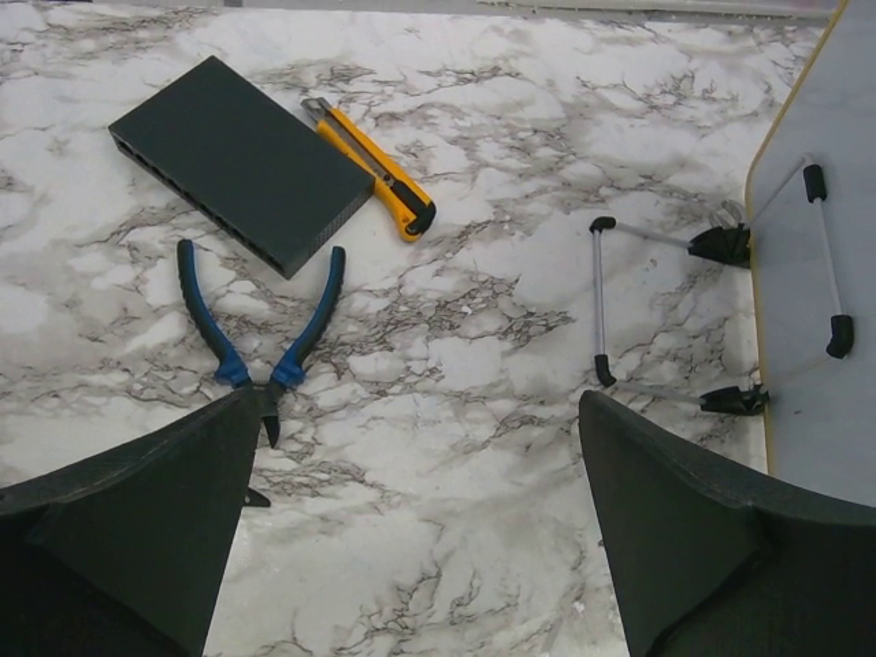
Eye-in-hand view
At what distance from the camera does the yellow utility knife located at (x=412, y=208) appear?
~41.1 cm.
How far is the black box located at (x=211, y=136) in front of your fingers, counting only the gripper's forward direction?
~27.5 cm.
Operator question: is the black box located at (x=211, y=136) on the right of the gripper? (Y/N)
N.
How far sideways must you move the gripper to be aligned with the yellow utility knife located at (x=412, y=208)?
1.6 cm to the left.
